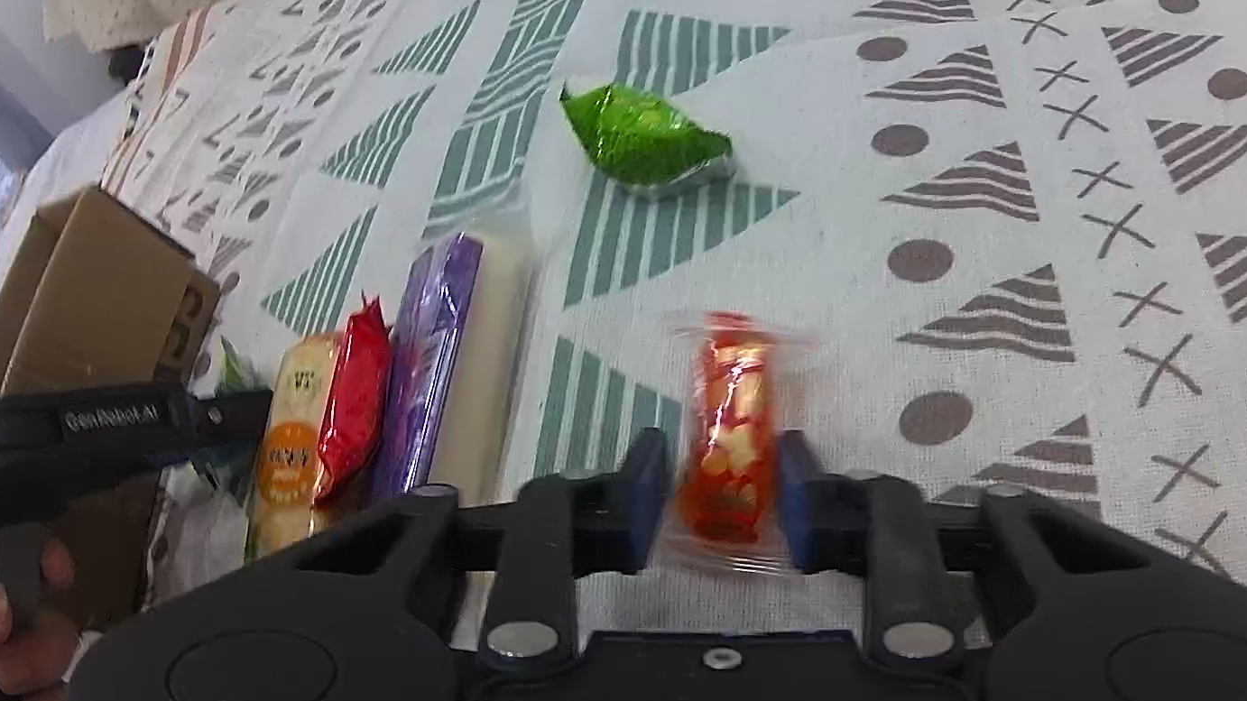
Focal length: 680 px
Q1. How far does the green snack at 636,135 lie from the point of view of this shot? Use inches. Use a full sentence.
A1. The distance between the lens and the green snack at 636,135 is 8.1in.

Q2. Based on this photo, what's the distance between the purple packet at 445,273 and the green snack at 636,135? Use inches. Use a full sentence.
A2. The segment joining the purple packet at 445,273 and the green snack at 636,135 has a length of 2.9in.

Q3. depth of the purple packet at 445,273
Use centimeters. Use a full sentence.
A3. The camera sees the purple packet at 445,273 at a depth of 19.2cm.

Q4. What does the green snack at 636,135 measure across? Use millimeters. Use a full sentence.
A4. The green snack at 636,135 measures 30mm across.

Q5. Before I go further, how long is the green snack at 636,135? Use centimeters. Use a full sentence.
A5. The longest visible dimension of the green snack at 636,135 is 5.8cm.

